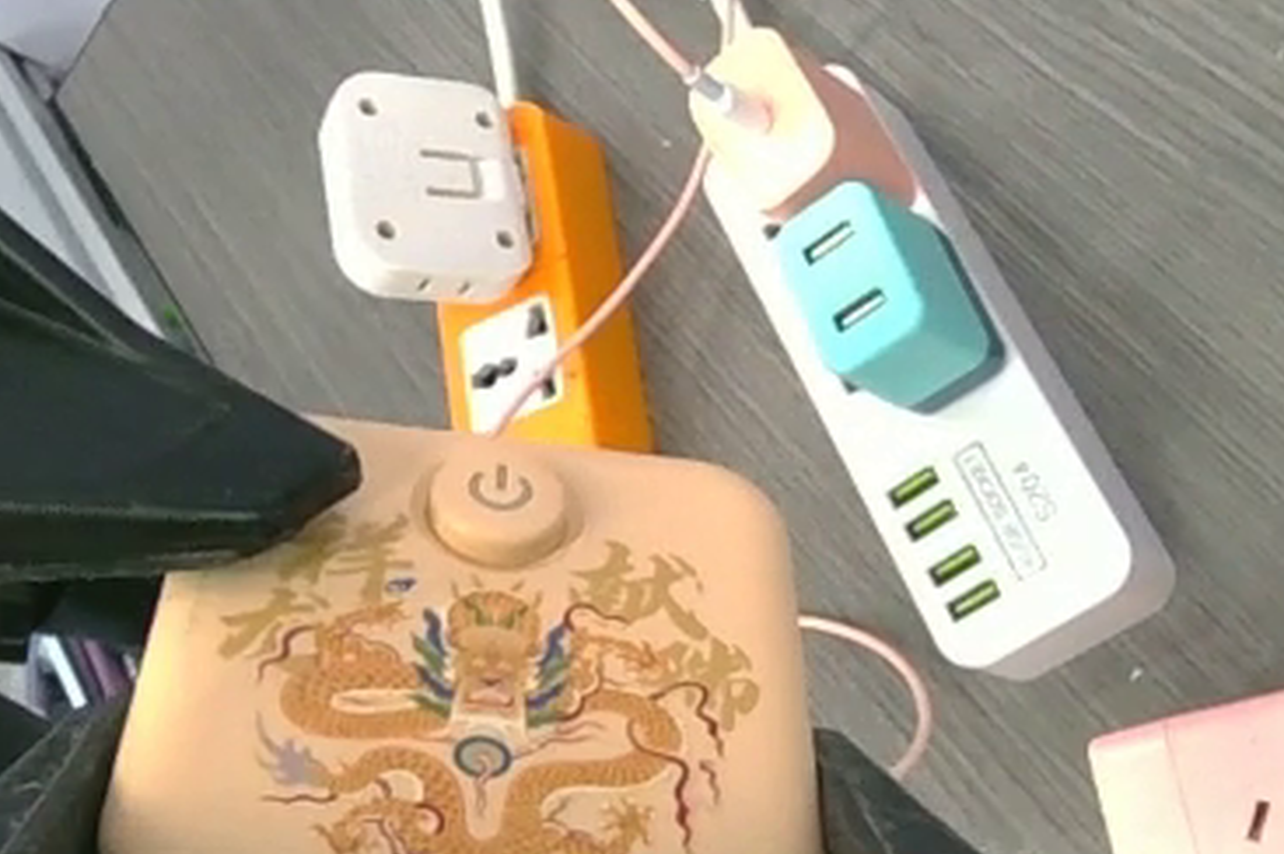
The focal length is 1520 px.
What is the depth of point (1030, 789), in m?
0.36
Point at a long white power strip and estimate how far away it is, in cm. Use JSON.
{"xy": [1009, 519], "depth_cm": 34.2}
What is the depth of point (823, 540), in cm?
40.5
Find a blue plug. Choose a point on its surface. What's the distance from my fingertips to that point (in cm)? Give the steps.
Where the fingertips would meet: at (477, 746), depth ≈ 14.9 cm
Blue plug: at (907, 341), depth ≈ 31.8 cm
Forward = object depth - fingertip depth = 31.8 - 14.9 = 16.9 cm
Right of the fingertips ≈ 8.7 cm
Down from the fingertips ≈ -6.6 cm
Distance = √(forward² + right² + down²) = √(16.9² + 8.7² + (-6.6)²) = 20.1 cm
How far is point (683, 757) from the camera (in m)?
0.12
